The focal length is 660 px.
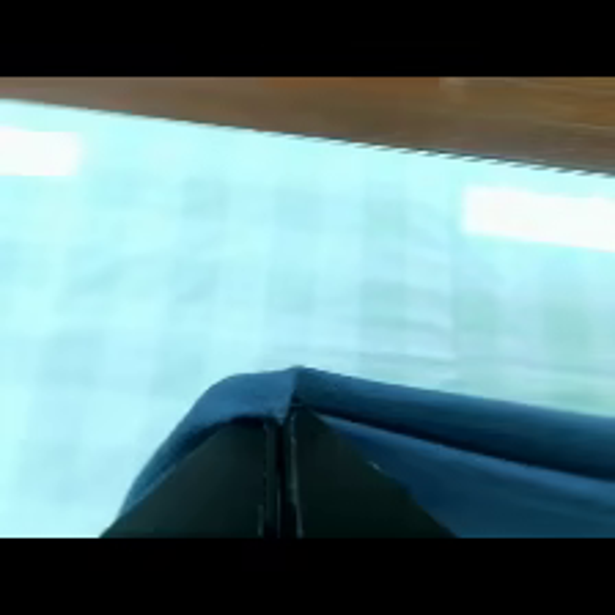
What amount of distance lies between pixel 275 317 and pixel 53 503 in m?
0.204

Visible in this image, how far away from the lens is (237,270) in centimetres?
52.0

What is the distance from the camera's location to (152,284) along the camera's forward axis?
510 millimetres

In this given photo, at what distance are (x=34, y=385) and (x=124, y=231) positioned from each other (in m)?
0.139

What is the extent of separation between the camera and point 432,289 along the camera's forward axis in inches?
20.65

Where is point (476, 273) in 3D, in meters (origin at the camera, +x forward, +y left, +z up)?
(0.534, -0.154, 0.037)

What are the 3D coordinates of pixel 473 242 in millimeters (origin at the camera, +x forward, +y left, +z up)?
(545, -154, 62)

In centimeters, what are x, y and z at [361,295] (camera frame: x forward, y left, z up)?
(51.8, -5.8, 1.8)

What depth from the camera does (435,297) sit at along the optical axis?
0.521 meters

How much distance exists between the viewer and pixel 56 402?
46.8 cm

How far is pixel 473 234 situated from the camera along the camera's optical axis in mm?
548

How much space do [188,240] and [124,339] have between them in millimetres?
96

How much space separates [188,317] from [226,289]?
37mm

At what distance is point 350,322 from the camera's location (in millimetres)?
506

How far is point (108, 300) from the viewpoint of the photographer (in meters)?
0.502

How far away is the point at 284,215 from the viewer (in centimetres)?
54.3

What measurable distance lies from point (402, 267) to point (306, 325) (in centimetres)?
9.6

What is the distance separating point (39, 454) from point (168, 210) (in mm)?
213
